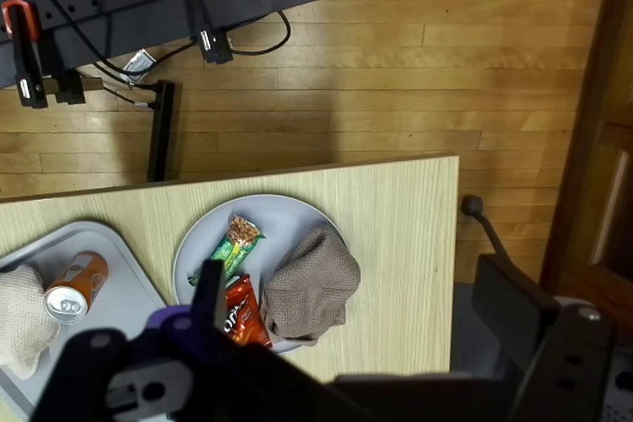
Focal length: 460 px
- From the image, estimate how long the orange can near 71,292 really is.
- 10.6 cm
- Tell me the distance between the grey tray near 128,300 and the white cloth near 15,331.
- 15.2 cm
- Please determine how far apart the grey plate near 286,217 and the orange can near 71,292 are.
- 29.9 cm
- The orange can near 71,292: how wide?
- 5.3 cm
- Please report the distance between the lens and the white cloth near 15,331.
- 62.0 cm
